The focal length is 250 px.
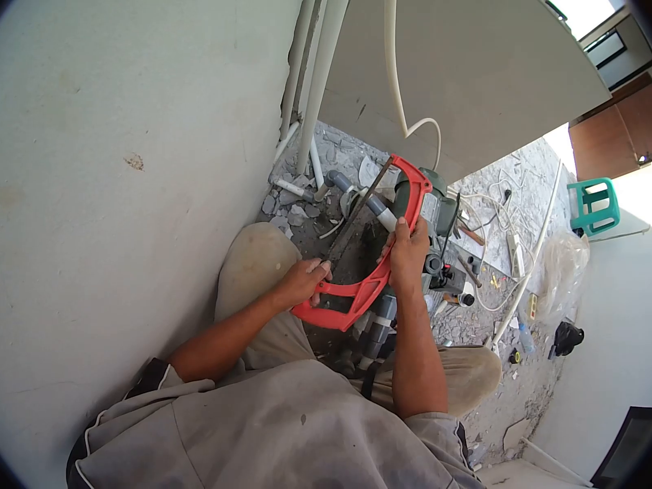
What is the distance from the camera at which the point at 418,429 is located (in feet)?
0.908

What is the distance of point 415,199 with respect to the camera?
46.2 cm

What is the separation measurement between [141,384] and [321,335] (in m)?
0.639

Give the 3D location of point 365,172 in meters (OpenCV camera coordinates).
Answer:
(0.140, -0.254, 0.856)

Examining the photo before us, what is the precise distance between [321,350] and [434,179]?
0.637 meters

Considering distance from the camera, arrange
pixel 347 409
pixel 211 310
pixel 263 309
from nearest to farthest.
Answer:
1. pixel 347 409
2. pixel 263 309
3. pixel 211 310

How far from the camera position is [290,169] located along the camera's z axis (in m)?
0.794

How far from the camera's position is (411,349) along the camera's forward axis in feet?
1.196

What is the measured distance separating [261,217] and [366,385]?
0.573 metres

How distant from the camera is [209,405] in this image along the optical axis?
0.223 m

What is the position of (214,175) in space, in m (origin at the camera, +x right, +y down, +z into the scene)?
(-0.143, -0.088, 0.291)

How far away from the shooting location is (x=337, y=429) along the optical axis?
201 mm

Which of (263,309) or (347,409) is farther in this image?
(263,309)

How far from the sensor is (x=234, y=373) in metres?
0.388

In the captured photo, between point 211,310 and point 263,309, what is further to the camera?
point 211,310

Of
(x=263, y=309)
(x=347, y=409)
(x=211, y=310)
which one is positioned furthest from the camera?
(x=211, y=310)

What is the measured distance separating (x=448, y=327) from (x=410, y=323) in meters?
0.647

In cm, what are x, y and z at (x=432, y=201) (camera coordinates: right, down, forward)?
(28.8, -11.4, 63.0)

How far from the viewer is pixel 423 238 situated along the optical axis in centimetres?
41.9

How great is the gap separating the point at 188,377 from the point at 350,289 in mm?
327

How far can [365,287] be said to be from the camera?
461 millimetres

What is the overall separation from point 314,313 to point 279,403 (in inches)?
9.87
